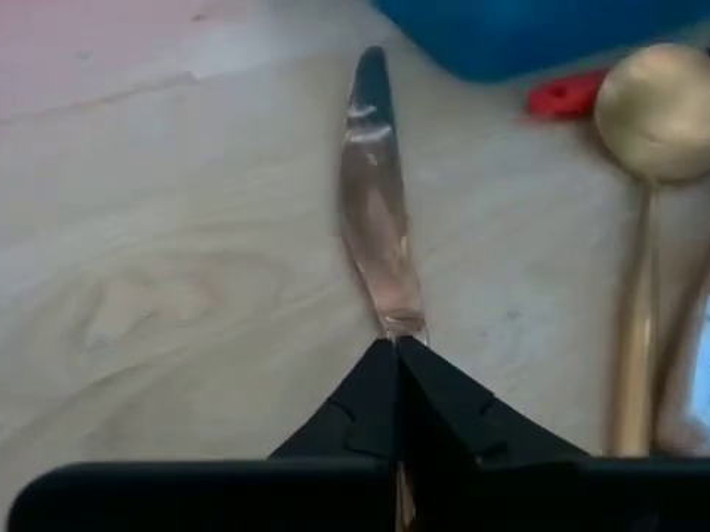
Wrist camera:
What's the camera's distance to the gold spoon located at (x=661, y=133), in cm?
14.4 cm.
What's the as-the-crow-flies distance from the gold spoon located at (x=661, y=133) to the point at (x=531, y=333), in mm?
80 mm.
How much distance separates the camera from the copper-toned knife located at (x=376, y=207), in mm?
125 mm.
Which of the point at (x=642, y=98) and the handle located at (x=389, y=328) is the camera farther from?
The point at (x=642, y=98).
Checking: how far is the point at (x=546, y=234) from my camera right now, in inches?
5.0 in.
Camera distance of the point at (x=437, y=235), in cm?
12.5 cm.
